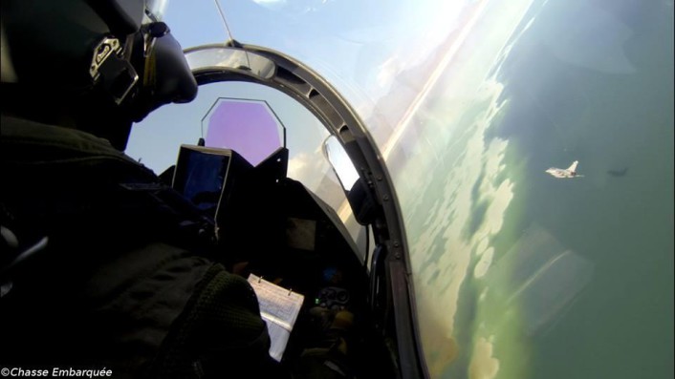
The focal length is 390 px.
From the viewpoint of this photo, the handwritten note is 73.1 centimetres away.
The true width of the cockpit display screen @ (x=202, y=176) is 11.8 centimetres.
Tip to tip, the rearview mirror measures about 20.3 centimetres.
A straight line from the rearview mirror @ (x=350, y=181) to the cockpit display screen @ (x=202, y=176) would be 32.6 centimetres long.
